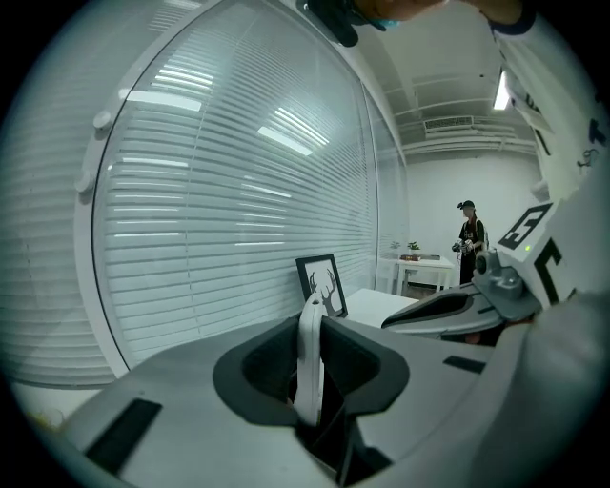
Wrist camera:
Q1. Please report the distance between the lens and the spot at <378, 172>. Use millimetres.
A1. 890 mm

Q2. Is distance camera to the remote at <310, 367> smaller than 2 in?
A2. No

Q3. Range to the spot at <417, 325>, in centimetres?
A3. 9.5 cm

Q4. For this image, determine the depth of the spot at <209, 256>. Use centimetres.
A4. 23.2 cm

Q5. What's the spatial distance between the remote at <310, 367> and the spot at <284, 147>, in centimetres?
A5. 43.4 cm

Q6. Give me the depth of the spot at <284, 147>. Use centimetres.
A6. 33.7 cm

